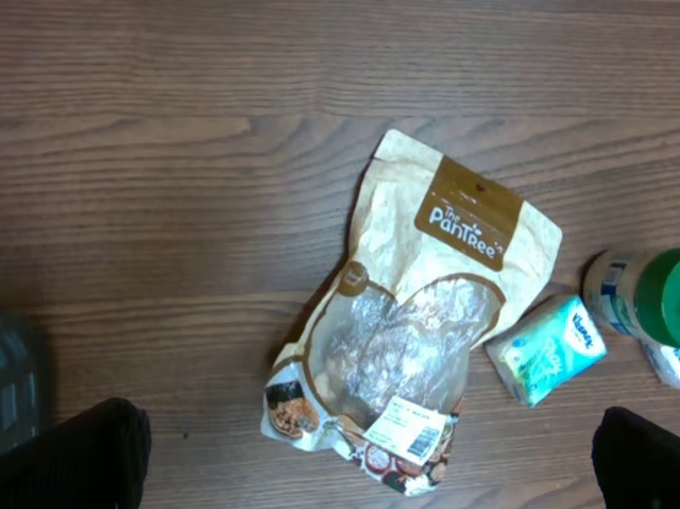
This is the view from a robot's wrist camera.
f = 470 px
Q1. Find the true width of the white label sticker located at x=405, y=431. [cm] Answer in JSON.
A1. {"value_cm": 4.3}

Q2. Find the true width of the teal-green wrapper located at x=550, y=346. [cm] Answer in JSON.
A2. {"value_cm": 5.3}

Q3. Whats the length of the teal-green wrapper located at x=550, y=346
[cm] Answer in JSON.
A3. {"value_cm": 7.6}

